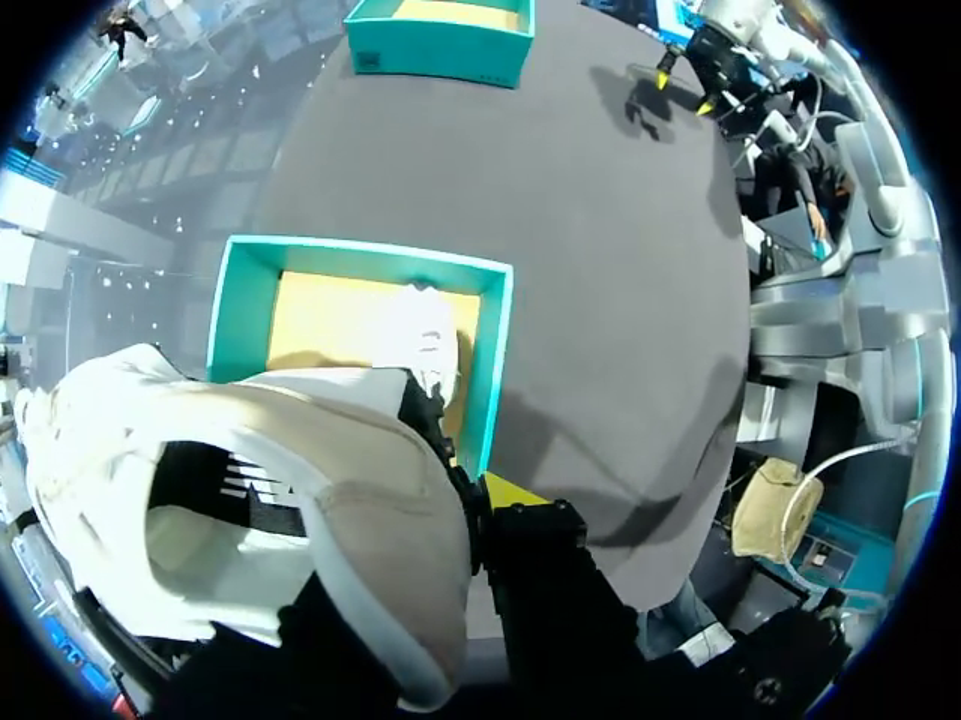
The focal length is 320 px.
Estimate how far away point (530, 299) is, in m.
0.436
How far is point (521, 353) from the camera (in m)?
0.436
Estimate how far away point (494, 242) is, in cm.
42.6
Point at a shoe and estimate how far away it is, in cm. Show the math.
Location: (418, 333)
Opposite edges: (382, 333), (456, 351)
Span in pixels = √((456 - 382)² + (351 - 333)²) = 76 px
True span ≈ 8.6 cm
Distance = focal length × true span / span in pixels = 320 × 8.6 / 76 = 36.2 cm
